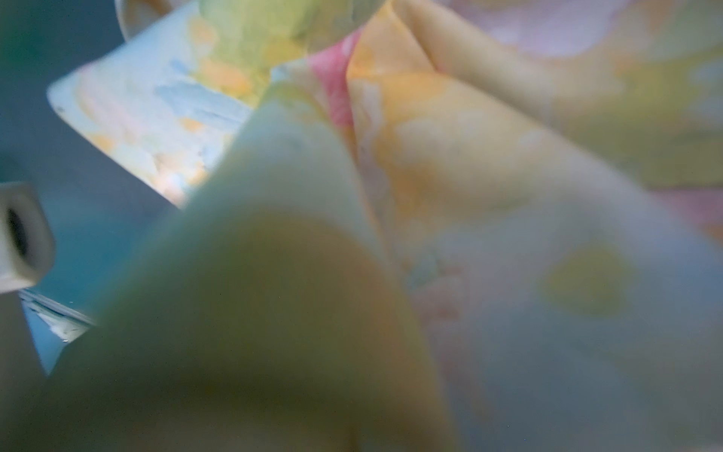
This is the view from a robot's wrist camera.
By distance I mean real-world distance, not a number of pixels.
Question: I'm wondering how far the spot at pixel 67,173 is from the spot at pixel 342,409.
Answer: ~24.2 centimeters

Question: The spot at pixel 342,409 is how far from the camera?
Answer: ~6.2 centimeters

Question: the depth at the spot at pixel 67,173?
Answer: ~17.6 centimeters

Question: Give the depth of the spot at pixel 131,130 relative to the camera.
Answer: ~8.7 centimeters

